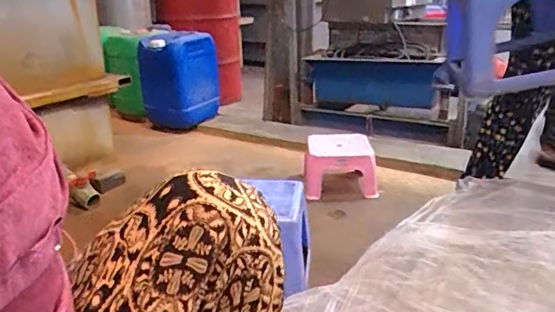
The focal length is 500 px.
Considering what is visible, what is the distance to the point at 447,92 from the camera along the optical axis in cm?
230.4

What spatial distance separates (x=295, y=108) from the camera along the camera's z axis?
2639mm

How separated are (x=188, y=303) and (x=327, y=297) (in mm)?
594

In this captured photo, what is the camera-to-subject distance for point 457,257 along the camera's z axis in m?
0.978

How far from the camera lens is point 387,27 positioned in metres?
2.524

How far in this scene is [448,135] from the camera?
2390 millimetres

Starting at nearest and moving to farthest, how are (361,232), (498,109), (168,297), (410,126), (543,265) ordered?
(168,297) → (543,265) → (361,232) → (498,109) → (410,126)

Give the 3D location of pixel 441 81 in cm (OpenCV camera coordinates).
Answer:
(75.9, -34.5, 229.8)

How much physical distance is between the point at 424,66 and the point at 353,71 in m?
0.375

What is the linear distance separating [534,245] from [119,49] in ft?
6.726

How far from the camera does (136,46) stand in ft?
7.831

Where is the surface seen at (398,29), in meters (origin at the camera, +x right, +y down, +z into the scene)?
(0.618, -0.647, 2.527)

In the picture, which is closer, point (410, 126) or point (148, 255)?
point (148, 255)

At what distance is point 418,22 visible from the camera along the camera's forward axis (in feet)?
8.209

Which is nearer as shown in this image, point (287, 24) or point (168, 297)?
point (168, 297)

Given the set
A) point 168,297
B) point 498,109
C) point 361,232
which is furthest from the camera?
point 498,109

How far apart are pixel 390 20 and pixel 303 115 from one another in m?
0.660

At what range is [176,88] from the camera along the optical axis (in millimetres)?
2299

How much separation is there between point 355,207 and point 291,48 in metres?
1.106

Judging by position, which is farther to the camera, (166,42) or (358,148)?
(166,42)

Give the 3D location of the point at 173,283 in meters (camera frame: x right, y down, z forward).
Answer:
(-0.063, 0.076, 0.298)

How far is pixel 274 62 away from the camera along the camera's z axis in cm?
289.5

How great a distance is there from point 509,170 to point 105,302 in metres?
1.558
